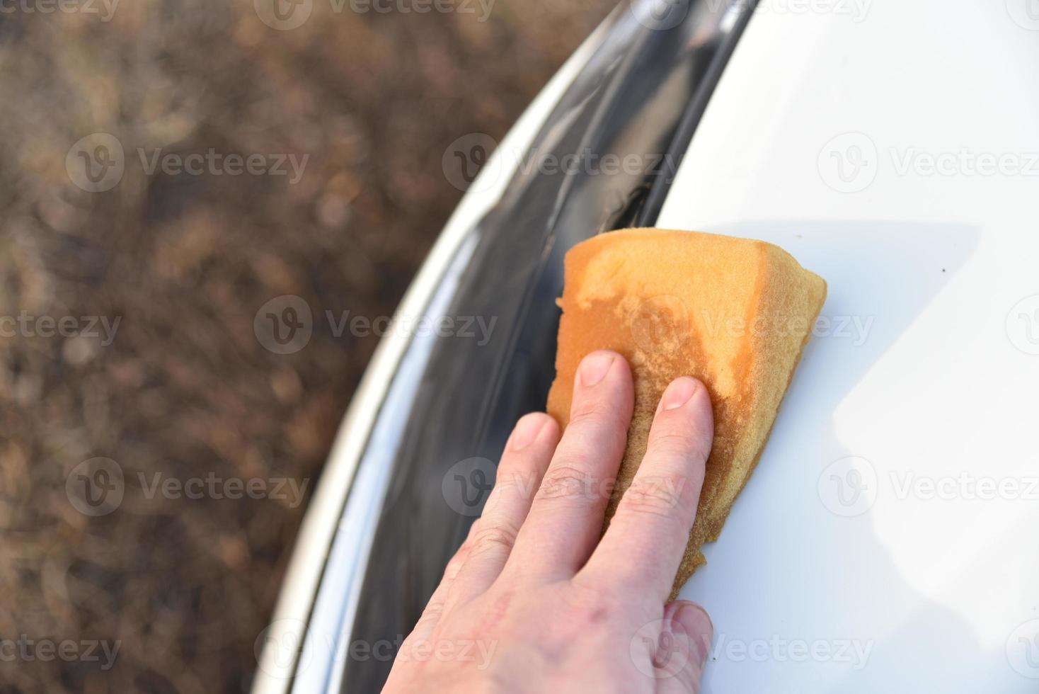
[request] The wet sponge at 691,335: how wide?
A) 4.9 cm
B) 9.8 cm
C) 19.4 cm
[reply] B) 9.8 cm
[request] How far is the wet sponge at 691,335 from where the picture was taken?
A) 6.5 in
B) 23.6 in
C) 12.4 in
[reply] C) 12.4 in
